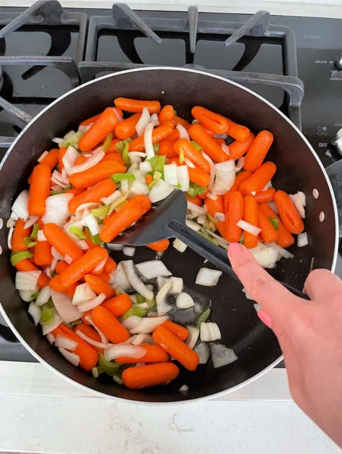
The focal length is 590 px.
- Where along the depth axis is the black spatula, counting from the camera?
(a) 322 millimeters
(b) 505 millimeters
(c) 792 millimeters
(d) 205 millimeters
- b
- Tell me the distance from the viewpoint to pixel (254, 53).
(a) 556 millimeters
(b) 335 millimeters
- a
- What depth would a depth sensor at the camera report for the spatula head?
(a) 518 millimeters
(b) 915 millimeters
- a
